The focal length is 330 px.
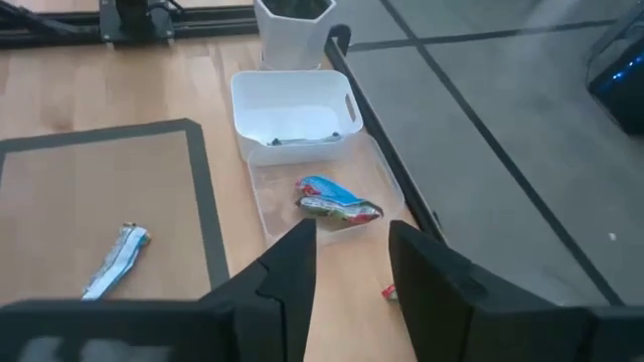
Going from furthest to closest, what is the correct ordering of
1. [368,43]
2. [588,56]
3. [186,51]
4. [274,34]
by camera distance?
1. [588,56]
2. [368,43]
3. [186,51]
4. [274,34]

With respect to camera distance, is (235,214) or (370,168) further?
(370,168)

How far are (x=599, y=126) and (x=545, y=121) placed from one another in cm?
42.0

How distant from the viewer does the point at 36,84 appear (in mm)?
549

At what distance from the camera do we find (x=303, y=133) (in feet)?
1.91

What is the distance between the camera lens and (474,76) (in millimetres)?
2234

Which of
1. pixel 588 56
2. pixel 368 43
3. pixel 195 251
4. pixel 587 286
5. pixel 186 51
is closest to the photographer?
pixel 195 251

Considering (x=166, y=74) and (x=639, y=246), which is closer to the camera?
(x=166, y=74)

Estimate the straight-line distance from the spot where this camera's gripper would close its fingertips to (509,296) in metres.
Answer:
0.06

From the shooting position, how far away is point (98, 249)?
430 mm

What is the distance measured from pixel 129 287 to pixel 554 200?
2043 mm

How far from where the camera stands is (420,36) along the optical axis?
2381mm

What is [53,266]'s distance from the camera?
1.346 ft

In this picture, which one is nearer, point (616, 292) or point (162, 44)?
point (162, 44)

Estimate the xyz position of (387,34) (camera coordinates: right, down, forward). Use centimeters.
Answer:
(48.1, -103.7, 232.6)

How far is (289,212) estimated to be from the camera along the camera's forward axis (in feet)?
1.66

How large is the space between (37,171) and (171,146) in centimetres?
18.5

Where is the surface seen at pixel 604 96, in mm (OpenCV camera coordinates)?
(2047, -601, 2326)

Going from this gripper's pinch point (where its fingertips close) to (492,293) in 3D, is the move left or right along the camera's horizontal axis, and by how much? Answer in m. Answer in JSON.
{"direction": "right", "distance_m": 0.021}

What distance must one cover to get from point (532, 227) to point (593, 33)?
7.745 feet

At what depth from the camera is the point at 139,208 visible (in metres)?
0.47

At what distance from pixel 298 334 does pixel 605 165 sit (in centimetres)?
260.7

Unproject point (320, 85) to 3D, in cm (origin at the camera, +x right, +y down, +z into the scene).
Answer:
(-0.1, -16.8, 58.5)

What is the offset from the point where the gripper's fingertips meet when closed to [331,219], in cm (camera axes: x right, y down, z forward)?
(0.6, 4.5, 40.1)

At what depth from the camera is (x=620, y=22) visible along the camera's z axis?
244.4 centimetres

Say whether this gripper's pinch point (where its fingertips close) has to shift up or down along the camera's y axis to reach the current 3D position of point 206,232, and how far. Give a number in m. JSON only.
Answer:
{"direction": "down", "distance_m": 0.058}

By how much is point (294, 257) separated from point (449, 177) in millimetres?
1787
